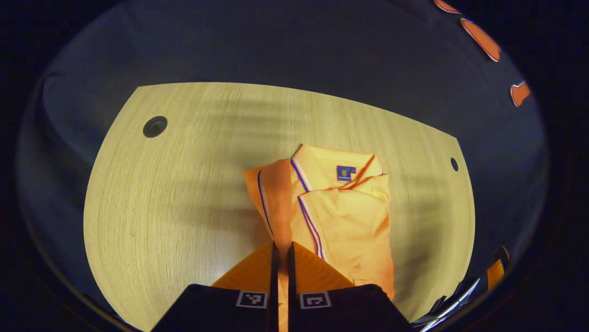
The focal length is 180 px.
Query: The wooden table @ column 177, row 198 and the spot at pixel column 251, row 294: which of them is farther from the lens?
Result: the wooden table @ column 177, row 198
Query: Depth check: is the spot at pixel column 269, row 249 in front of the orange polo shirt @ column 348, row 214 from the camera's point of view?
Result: yep
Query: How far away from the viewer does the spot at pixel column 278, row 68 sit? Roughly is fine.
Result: 12 inches
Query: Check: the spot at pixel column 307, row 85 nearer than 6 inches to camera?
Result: nope
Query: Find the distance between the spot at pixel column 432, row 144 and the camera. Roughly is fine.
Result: 16 inches
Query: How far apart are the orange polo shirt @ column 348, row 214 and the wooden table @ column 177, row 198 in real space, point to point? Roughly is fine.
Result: 11 inches
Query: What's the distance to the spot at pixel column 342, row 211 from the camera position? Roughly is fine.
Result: 11 inches
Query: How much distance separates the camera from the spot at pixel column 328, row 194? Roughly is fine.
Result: 11 inches
